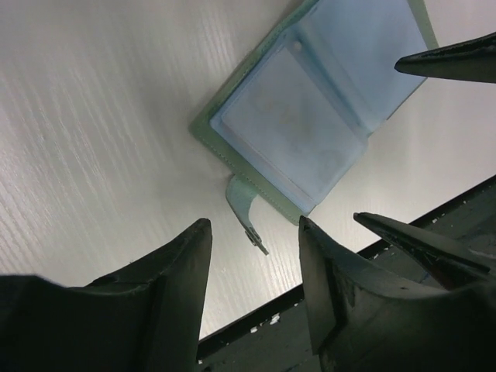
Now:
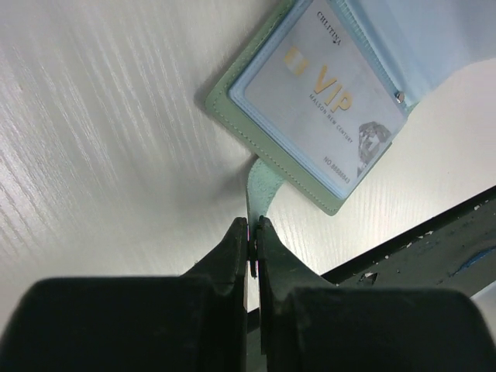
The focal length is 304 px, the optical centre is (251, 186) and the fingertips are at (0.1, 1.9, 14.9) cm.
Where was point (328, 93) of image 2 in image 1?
[291, 127]
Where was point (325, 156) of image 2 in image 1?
[290, 176]
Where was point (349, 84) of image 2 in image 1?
[309, 120]
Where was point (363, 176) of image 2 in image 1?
[326, 194]
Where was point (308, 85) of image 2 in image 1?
[274, 120]
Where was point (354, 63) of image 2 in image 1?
[313, 104]
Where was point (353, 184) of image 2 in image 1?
[316, 200]
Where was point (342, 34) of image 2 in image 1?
[301, 81]
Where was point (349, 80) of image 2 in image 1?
[309, 117]
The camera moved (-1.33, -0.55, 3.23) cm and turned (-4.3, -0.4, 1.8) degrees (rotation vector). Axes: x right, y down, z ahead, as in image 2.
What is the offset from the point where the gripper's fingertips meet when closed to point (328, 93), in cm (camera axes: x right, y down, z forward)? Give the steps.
Match in image 1: (291, 127)
Lens distortion: small
Corrected for the turn = (291, 127) rotated by (4.3, 0.4, -1.8) degrees = (292, 102)
Parallax in x = 292 - 328 = -36 px
Pixels from centre = 292 - 251 = 41 px
Depth = (focal length * move right - pixels from centre * move ahead) / parallax = (304 * (-1.33) - 41 * 3.23) / (-36) = (-404.32 - 132.43) / (-36) = -536.75 / (-36) = 14.9 cm
Right of the camera = (x - centre x) * depth / focal length = (328 - 251) * 14.9 / 304 = 3.8 cm
Down from the camera = (y - centre y) * depth / focal length = (93 - 186) * 14.9 / 304 = -4.6 cm
From the fingertips = (right, down, depth) - fingertips = (3.8, -4.6, 14.9) - (0.1, 1.9, 14.9) = (3.7, -6.5, 0.0) cm
Between the fingers? no
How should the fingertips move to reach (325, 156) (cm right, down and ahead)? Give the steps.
Match in image 1: (290, 176)
Lens distortion: small
Corrected for the turn = (290, 176) rotated by (4.3, 0.4, -1.8) degrees = (292, 152)
Parallax in x = 292 - 325 = -33 px
Pixels from centre = 292 - 251 = 41 px
Depth = (focal length * move right - pixels from centre * move ahead) / parallax = (304 * (-1.33) - 41 * 3.23) / (-33) = (-404.32 - 132.43) / (-33) = -536.75 / (-33) = 16.3 cm
Right of the camera = (x - centre x) * depth / focal length = (325 - 251) * 16.3 / 304 = 4.0 cm
Down from the camera = (y - centre y) * depth / focal length = (156 - 186) * 16.3 / 304 = -1.6 cm
From the fingertips = (right, down, depth) - fingertips = (4.0, -1.6, 16.3) - (0.1, 1.9, 14.9) = (3.9, -3.5, 1.4) cm
Between the fingers? no
